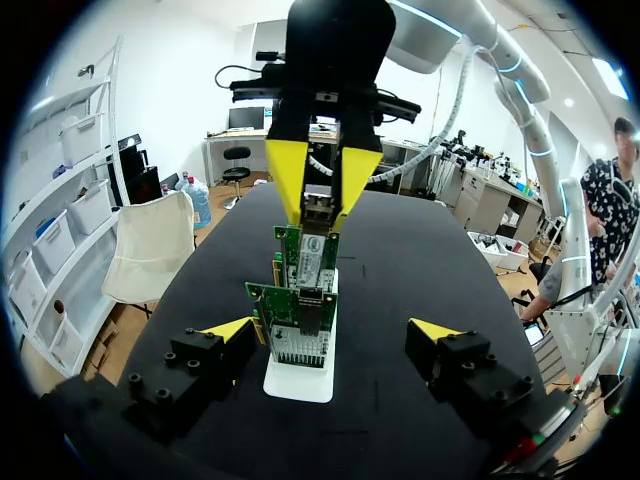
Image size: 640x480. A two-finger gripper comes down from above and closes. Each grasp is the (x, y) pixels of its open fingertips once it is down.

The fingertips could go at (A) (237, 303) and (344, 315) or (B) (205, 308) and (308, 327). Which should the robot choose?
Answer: A

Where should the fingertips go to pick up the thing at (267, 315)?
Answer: [[233, 294], [352, 314]]

